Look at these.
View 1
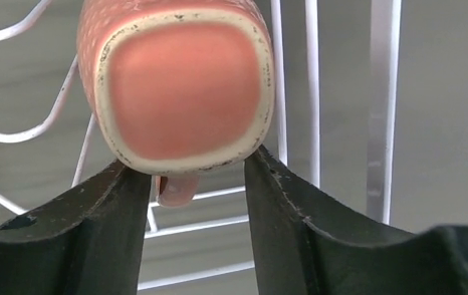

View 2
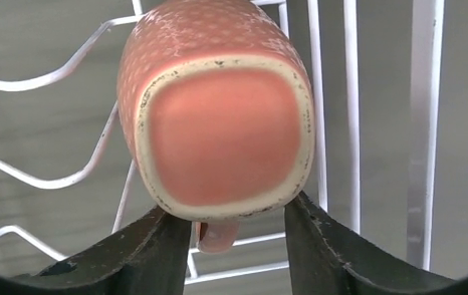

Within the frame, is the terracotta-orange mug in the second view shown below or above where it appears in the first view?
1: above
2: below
2
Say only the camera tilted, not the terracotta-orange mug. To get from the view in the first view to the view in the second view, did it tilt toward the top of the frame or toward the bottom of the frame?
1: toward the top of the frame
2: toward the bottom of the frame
1
